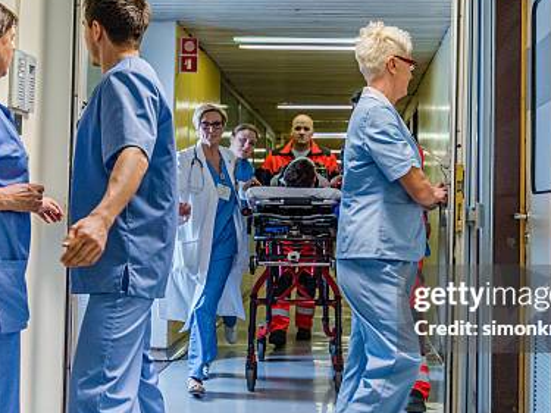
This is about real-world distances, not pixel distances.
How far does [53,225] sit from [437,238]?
3.45 m

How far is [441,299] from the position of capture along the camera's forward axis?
127cm

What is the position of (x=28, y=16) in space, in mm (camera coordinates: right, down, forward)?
(-819, -631, 2449)

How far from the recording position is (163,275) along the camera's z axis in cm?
180

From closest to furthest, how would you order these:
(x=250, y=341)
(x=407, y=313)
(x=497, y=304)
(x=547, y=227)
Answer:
1. (x=497, y=304)
2. (x=407, y=313)
3. (x=547, y=227)
4. (x=250, y=341)

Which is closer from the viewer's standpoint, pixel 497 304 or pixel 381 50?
pixel 497 304

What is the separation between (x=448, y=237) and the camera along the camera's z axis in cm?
224

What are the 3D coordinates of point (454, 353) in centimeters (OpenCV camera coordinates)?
(56, 46, 221)

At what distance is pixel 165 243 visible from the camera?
1.80 metres

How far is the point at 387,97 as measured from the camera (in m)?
2.23

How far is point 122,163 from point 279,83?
21.1 feet

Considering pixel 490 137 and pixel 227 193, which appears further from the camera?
pixel 227 193

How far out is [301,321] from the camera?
509 cm

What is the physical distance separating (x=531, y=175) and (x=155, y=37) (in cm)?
302

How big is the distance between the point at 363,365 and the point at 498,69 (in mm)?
1464

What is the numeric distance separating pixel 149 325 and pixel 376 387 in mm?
690

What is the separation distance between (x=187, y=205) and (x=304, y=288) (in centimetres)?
100

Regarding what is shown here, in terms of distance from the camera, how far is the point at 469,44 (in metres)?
2.26

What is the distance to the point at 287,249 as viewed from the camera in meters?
4.32

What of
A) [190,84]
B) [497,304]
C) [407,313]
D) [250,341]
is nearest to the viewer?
[497,304]

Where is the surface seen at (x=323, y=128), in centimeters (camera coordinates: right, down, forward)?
(84, -134, 1241)

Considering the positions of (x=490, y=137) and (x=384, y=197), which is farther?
(x=490, y=137)

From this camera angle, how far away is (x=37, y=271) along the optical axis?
254 cm
